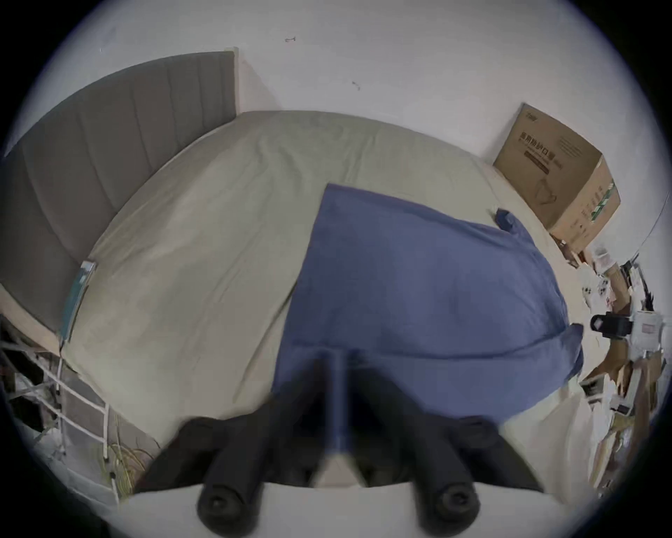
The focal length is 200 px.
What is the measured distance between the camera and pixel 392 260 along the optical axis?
0.904 ft

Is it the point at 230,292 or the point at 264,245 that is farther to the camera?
the point at 264,245

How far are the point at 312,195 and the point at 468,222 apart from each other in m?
0.34

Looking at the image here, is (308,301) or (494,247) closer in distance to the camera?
(308,301)

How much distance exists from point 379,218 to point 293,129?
50.0cm

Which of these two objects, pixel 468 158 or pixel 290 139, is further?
pixel 468 158

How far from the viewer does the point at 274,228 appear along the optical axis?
28.0cm

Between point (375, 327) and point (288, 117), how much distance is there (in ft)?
2.85

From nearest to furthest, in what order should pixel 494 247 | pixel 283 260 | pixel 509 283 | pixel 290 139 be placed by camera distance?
pixel 283 260
pixel 509 283
pixel 494 247
pixel 290 139

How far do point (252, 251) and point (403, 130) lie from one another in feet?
3.01

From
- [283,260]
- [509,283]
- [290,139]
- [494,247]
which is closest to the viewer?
[283,260]

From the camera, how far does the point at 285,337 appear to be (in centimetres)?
19.5

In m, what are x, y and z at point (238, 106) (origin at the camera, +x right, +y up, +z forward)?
(-0.497, 0.828, 0.703)

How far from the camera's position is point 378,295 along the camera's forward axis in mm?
240

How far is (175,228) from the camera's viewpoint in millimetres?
258

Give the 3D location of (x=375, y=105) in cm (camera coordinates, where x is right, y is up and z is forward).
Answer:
(18.8, 79.9, 74.2)

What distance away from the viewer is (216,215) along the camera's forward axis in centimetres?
28.3

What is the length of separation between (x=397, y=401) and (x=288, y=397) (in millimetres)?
42

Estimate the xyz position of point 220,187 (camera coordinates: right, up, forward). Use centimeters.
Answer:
(-22.9, 16.3, 32.9)

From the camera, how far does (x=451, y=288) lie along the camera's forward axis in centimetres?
26.2

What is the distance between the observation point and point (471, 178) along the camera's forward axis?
0.56 meters

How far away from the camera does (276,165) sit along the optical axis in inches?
15.33

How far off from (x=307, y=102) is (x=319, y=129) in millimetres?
372
